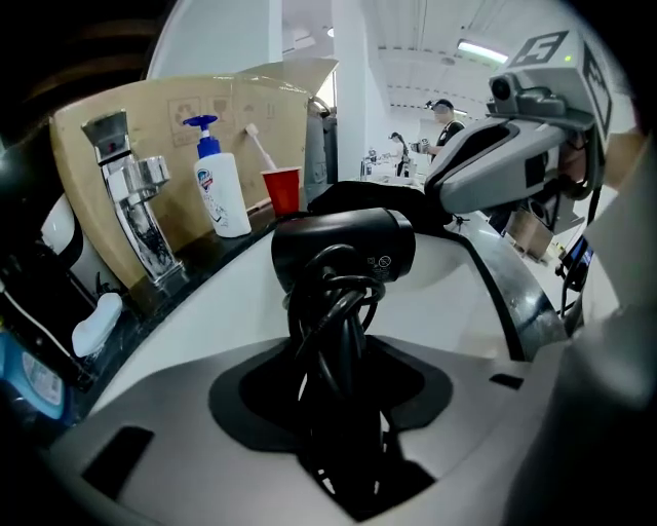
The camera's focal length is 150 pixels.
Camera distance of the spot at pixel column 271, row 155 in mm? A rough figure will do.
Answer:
The spot at pixel column 271, row 155 lies at roughly 301 mm from the camera.
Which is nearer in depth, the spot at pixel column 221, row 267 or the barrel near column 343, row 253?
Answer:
Checking the spot at pixel column 221, row 267 against the barrel near column 343, row 253, the one with less depth is the barrel near column 343, row 253.
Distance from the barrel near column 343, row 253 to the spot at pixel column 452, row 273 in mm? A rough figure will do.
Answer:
As the crow flies, the spot at pixel column 452, row 273 to the barrel near column 343, row 253 is 159 mm.
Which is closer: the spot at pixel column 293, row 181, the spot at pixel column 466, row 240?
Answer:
Comparing the spot at pixel column 293, row 181 with the spot at pixel column 466, row 240, the nearer to the camera is the spot at pixel column 466, row 240.
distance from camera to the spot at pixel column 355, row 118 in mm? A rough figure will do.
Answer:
Measured from the camera, the spot at pixel column 355, row 118 is 996 mm away.
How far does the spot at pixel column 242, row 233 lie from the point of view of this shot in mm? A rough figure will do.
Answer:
In camera coordinates, the spot at pixel column 242, row 233 has a depth of 207 mm.
